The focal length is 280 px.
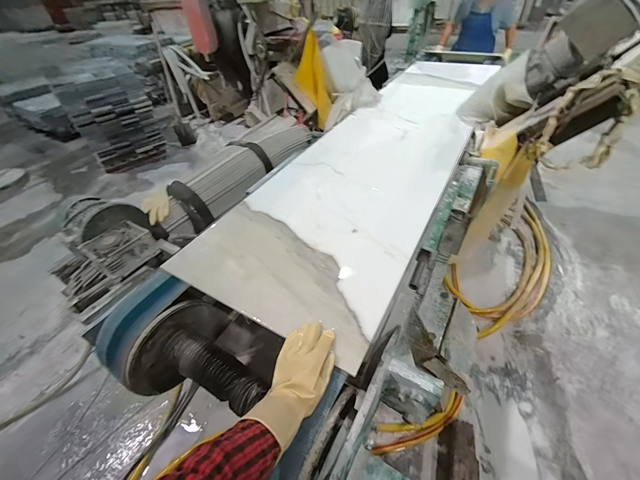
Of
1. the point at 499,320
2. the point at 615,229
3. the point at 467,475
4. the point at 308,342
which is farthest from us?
the point at 615,229

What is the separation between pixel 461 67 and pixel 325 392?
8.073 ft

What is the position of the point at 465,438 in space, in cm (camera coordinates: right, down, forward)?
(52.5, 71.4, 101.8)

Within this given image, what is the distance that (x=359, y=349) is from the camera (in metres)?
0.59

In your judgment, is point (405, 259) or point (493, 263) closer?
point (405, 259)

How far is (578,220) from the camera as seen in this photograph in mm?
1783

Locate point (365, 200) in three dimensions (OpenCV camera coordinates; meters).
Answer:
(0.154, -0.133, 0.942)

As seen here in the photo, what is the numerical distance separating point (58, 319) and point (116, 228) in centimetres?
122.8

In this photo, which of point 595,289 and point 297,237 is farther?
point 595,289

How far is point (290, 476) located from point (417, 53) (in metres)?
2.85

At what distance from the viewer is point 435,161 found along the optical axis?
1076 millimetres

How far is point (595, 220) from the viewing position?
169.3 cm

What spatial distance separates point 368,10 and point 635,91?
1848 millimetres

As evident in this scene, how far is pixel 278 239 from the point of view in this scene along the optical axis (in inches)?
32.27

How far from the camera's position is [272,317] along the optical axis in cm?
66.6

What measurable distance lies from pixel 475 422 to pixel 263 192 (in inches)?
47.76

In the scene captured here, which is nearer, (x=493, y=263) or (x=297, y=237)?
(x=297, y=237)

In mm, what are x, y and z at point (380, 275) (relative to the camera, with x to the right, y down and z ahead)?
(158, 91, 728)

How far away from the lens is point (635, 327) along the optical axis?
4.506 ft

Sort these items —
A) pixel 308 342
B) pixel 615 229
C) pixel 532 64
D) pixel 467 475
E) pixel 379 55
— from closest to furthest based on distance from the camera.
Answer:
pixel 308 342
pixel 467 475
pixel 532 64
pixel 615 229
pixel 379 55

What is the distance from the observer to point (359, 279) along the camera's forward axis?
0.72 meters

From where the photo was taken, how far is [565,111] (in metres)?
1.01

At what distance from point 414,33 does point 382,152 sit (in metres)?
1.76
